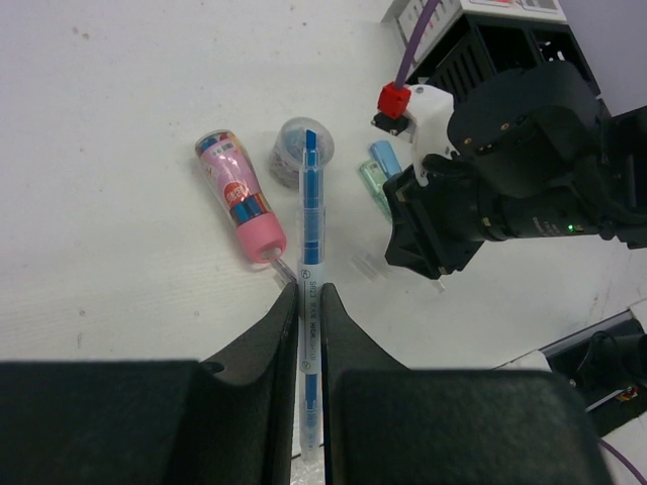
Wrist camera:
The direct distance between the surface at [315, 428] and the thin blue pen located at [310, 202] works out to 99 millimetres.
Measured from the camera, the farther of the surface at [562, 64] and the surface at [541, 37] is the surface at [541, 37].
Measured from the camera, the closer of the surface at [61, 290] and the thin blue pen located at [310, 202] is the thin blue pen located at [310, 202].
From the viewpoint of this photo, the surface at [535, 131] is 203 millimetres away.
The photo places the surface at [129, 122] at a depth of 394 millimetres.
Comparing the surface at [315, 428] and the surface at [604, 340], the more distant object is the surface at [604, 340].
